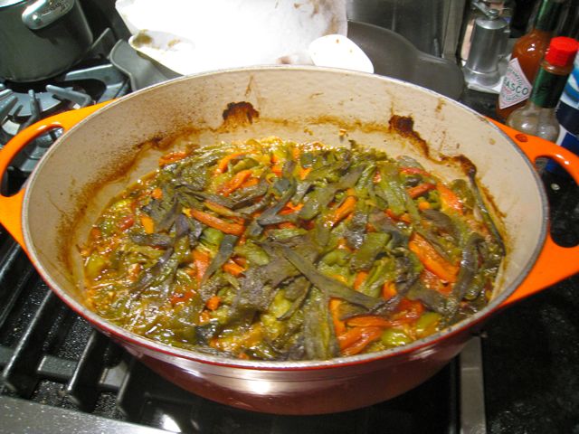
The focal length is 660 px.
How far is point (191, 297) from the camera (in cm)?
56.0
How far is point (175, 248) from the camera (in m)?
0.590
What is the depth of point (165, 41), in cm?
74.2
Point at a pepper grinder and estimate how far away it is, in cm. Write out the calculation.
Pixel: (486, 49)
Endpoints: (479, 86), (492, 9)
Apparent span = sqrt((492 - 479)^2 + (86 - 9)^2) = 78 px
True span: about 9.0 cm
Depth = focal length * true span / apparent span = 660 * 9.0 / 78 = 76.2 cm
